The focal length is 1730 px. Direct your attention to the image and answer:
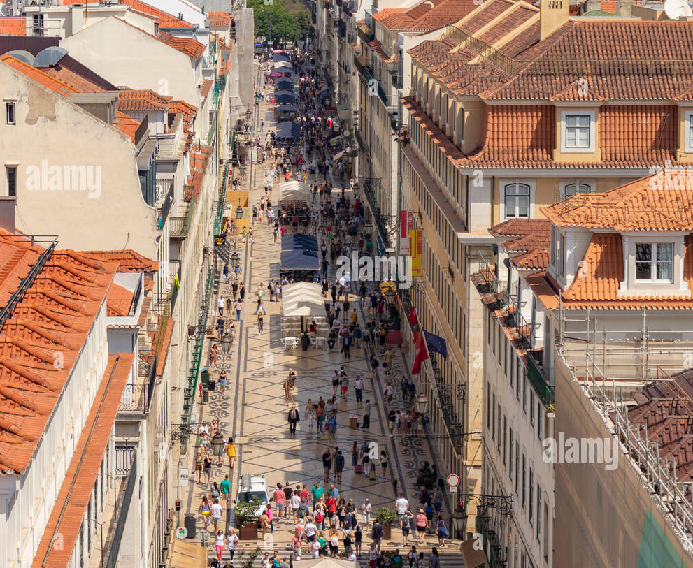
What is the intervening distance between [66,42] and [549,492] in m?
38.1

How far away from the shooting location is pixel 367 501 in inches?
2013

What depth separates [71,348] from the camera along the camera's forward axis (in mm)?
24416

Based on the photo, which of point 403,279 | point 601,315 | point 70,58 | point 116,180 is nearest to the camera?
point 601,315

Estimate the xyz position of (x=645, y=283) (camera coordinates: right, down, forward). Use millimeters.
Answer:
(6026, -14, 34691)

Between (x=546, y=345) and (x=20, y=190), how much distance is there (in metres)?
14.5

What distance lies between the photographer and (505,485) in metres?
41.4

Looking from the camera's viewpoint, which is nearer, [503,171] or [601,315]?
[601,315]

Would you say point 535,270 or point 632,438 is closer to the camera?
point 632,438

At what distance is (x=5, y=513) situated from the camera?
17.7 m

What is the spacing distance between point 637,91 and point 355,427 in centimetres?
1862

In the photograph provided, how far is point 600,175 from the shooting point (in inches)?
1860

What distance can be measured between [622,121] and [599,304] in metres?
14.0

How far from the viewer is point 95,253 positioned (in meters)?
43.1

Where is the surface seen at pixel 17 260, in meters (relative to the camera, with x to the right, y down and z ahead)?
(-5.38, -0.39, 28.39)

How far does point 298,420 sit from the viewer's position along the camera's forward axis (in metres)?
60.6

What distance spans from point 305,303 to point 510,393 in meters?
33.8

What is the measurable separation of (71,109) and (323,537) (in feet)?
46.4

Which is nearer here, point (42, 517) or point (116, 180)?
point (42, 517)

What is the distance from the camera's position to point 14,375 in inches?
843

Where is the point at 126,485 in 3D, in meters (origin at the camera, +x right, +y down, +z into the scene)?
(-4.08, 3.73, 32.06)

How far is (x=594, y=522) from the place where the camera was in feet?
87.0

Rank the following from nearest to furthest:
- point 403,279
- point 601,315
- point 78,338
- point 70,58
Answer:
point 78,338 → point 601,315 → point 70,58 → point 403,279
